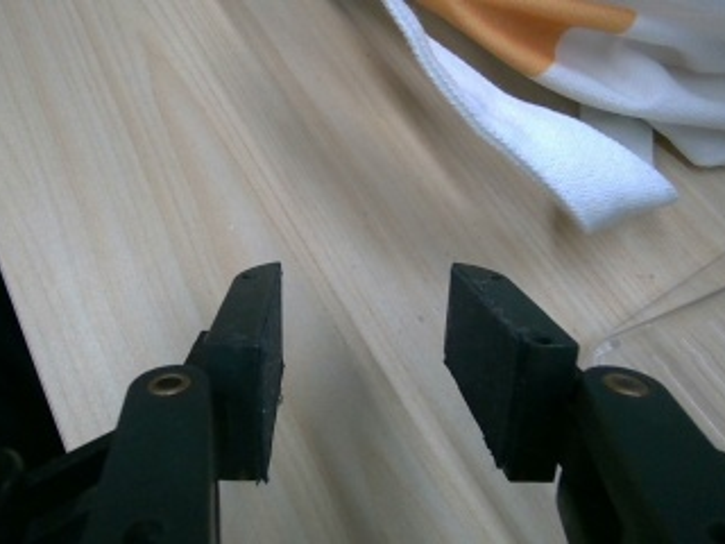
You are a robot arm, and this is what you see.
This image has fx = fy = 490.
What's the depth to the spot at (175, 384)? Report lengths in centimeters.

about 7 cm

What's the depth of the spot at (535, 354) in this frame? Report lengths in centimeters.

about 7 cm

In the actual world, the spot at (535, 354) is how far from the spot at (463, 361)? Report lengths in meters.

about 0.02 m

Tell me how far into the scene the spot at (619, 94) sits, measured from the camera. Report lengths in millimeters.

about 146 mm

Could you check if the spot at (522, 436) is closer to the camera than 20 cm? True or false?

true

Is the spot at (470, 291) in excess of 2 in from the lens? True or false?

true

